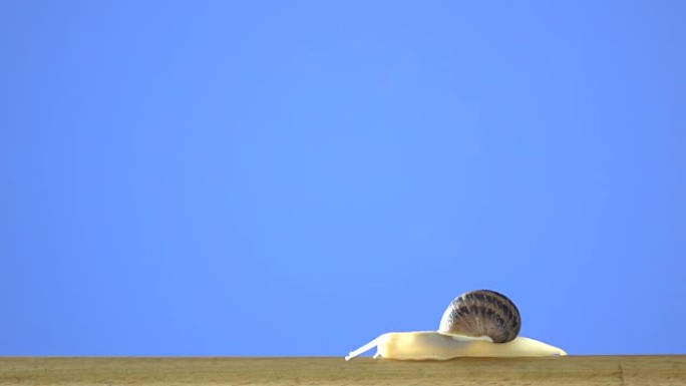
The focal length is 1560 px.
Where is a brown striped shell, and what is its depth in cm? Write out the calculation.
Position in the image: (481, 316)
Edges: (443, 314), (521, 319)
Size in the image = sqrt((521 - 443)^2 + (319 - 314)^2) = 78 px
Real size ≈ 2.8 cm
Depth = focal length * real size / size in the image = 1560 * 2.8 / 78 = 56.0 cm
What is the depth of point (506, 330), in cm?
56.0
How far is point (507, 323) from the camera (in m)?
0.561
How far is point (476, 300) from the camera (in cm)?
56.9
